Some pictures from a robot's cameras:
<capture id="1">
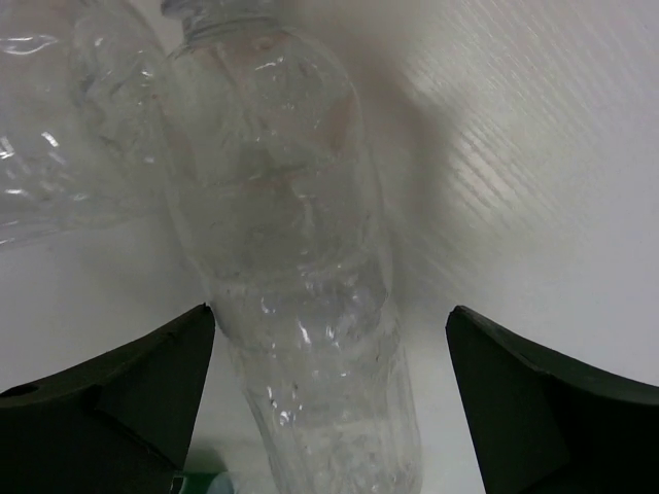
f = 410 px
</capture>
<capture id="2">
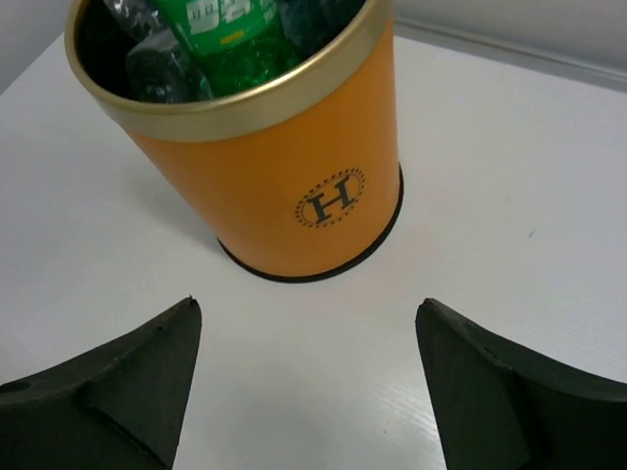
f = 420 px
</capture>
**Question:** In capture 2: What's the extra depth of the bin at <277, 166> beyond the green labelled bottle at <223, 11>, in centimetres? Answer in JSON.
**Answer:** {"result_cm": 5.6}

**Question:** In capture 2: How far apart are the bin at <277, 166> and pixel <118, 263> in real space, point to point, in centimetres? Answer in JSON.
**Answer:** {"result_cm": 32.7}

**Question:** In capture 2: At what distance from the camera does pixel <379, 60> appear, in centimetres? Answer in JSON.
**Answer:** {"result_cm": 26.4}

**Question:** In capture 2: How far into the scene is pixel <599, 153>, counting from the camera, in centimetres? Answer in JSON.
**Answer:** {"result_cm": 45.1}

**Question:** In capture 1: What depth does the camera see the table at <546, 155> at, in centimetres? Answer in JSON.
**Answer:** {"result_cm": 14.5}

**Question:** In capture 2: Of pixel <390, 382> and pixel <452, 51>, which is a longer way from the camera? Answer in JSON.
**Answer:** {"result": "pixel <452, 51>"}

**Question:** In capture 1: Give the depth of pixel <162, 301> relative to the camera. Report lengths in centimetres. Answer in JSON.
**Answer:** {"result_cm": 18.1}

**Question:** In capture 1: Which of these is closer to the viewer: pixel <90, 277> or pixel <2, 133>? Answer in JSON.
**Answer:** {"result": "pixel <2, 133>"}

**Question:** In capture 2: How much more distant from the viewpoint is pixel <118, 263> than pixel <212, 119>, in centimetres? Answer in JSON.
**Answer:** {"result_cm": 27.9}

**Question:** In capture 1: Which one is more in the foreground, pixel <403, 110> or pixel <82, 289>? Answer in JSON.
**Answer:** {"result": "pixel <403, 110>"}

